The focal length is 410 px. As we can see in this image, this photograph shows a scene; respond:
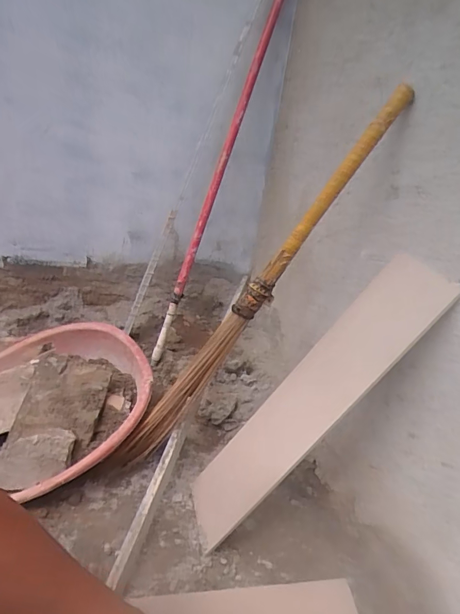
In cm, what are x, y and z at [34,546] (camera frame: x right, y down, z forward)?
(-14.8, 18.2, 31.4)

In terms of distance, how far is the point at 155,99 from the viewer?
3.257 ft

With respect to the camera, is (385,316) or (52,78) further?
(52,78)

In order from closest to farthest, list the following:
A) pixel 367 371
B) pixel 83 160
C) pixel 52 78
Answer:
pixel 367 371 < pixel 52 78 < pixel 83 160

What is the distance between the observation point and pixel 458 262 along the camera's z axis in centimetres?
56.3

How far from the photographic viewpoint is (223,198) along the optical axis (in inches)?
48.62

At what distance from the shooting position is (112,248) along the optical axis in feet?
3.997

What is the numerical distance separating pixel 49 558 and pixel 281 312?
874 millimetres

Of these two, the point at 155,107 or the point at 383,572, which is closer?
the point at 383,572

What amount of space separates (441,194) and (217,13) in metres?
0.548

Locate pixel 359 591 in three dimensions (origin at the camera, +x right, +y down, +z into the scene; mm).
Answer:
(209, 460, 669)

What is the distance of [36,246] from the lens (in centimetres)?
116.1

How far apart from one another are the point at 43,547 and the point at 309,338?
77.2 centimetres

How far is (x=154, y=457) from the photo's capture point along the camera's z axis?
865 mm

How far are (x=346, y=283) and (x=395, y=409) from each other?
27.1 cm

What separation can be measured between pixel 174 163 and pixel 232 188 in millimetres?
200

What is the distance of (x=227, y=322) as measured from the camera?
0.764 m

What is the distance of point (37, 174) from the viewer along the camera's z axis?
106.9cm

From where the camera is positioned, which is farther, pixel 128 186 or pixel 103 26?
pixel 128 186

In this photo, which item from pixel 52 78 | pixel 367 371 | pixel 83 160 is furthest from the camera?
pixel 83 160

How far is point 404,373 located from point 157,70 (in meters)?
0.840

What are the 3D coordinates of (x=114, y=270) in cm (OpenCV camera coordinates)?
(-34.9, -11.2, 125.1)

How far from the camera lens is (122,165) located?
109.1cm
